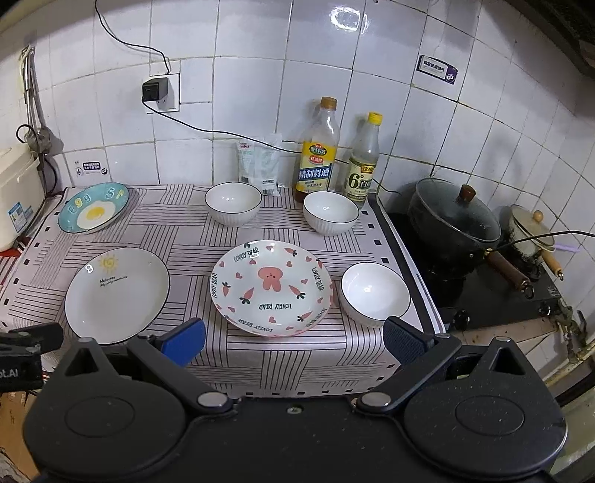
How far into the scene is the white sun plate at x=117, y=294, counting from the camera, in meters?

Depth: 0.418 meters.

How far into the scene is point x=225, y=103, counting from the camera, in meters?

Depth: 0.550 meters.

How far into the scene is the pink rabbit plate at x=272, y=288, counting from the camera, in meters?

Depth: 0.472 meters.

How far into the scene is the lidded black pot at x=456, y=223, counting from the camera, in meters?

Depth: 0.564 meters.

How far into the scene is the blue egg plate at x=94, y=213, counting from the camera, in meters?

Depth: 0.552 meters.

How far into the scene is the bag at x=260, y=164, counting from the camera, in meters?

Depth: 0.619 meters.

